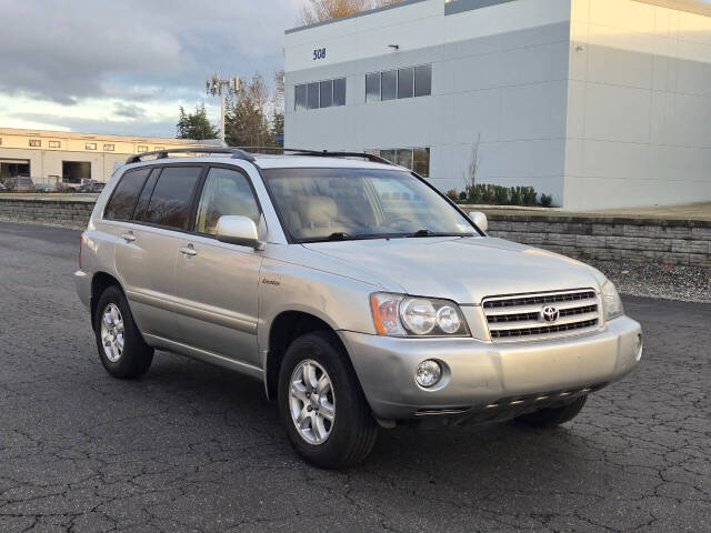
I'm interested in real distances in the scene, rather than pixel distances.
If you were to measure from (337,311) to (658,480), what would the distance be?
1.97 meters

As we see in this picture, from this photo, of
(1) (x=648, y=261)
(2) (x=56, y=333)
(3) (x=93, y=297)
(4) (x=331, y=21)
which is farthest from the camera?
(4) (x=331, y=21)

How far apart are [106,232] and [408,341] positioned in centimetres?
372

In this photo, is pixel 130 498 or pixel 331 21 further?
pixel 331 21

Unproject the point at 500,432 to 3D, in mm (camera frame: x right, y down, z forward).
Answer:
(947, 1085, 5301)

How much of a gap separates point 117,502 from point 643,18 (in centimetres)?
3321

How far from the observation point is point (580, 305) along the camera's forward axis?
174 inches

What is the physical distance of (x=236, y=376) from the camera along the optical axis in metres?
6.83

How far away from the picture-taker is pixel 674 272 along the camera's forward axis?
12852mm

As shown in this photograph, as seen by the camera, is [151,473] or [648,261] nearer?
[151,473]

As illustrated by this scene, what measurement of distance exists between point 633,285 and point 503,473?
29.9ft

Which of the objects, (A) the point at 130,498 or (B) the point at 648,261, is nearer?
(A) the point at 130,498

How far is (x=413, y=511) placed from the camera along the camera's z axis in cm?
393

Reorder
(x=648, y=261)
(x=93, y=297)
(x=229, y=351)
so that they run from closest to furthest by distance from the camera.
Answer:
(x=229, y=351) → (x=93, y=297) → (x=648, y=261)

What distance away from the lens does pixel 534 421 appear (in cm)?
535

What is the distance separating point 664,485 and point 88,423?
11.8 feet

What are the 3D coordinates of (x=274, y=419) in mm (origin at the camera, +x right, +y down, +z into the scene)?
(-553, 1048, 5566)

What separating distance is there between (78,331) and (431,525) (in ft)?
19.8

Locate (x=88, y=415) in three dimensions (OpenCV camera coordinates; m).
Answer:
(-1.83, 1.03, 5.57)

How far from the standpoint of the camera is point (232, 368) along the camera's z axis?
17.5 feet

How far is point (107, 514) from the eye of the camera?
3885mm

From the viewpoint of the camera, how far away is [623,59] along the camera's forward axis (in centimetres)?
3228

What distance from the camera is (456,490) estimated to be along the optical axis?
4.22 metres
